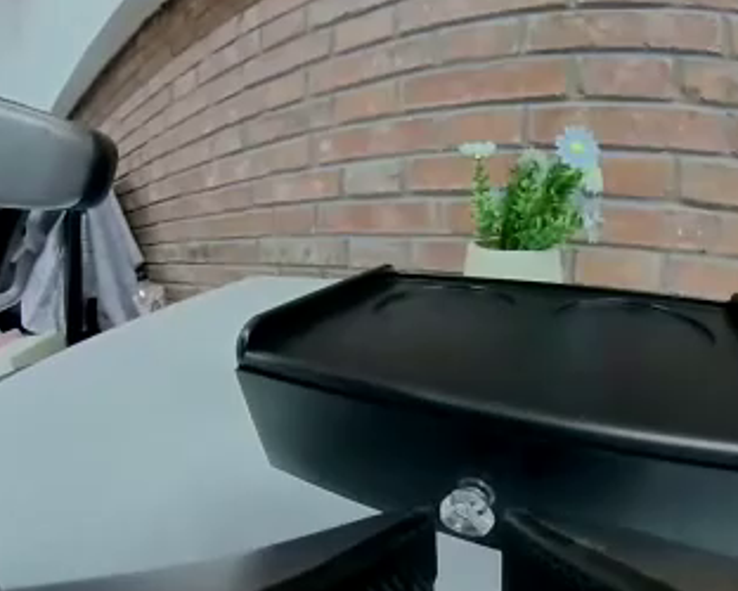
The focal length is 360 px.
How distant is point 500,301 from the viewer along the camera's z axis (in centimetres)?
19.9

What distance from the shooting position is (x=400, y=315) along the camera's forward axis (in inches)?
7.66

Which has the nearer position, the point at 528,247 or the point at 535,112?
the point at 528,247

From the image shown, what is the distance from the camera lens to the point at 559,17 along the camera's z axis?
1.146ft

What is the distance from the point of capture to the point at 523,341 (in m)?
0.146

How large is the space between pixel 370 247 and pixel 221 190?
17.39 inches

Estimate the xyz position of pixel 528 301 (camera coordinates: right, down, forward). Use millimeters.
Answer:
(92, 2, 193)

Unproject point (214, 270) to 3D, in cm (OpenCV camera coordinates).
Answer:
(-40.7, -6.8, 94.7)

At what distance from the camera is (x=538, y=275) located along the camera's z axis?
31.8cm

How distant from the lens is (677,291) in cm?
34.2

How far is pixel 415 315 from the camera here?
19.3cm

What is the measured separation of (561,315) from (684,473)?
108 mm

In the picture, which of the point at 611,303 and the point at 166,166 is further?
the point at 166,166

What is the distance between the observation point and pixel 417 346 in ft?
0.515

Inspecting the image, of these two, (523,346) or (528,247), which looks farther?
(528,247)

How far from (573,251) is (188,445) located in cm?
46.5

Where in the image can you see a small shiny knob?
[467, 511]

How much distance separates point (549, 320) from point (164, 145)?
1.125m
